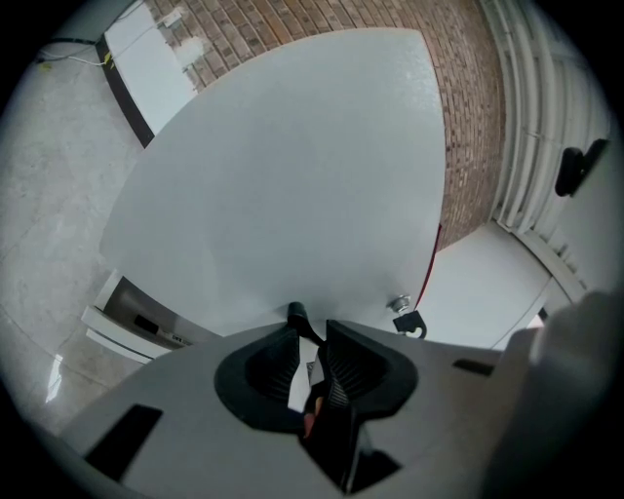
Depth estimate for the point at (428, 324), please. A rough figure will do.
That's 93 centimetres.
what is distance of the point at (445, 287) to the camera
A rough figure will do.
The point at (445, 287) sits about 104 centimetres away.
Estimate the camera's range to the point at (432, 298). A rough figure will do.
104 centimetres or so.
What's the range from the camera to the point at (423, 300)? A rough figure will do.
Looks like 106 centimetres.
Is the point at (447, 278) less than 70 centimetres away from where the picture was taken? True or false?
false
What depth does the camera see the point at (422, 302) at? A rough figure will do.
Estimated at 106 centimetres.
